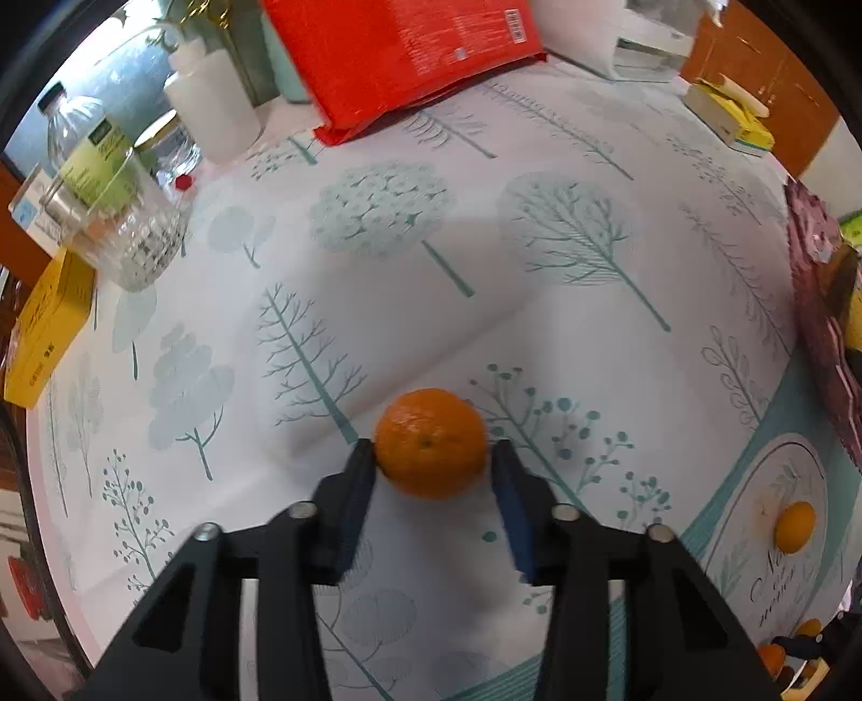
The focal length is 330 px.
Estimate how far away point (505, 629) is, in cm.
10.7
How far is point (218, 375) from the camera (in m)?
0.151
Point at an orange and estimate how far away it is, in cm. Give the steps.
Location: (429, 441)
Edge pixels: (375, 443), (485, 443)
Apparent size = 485 − 375 = 110 px
Physical size ≈ 3.7 cm
Distance from the camera = focal length × physical size / apparent size = 330 × 3.7 / 110 = 11.1 cm
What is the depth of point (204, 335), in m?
0.159
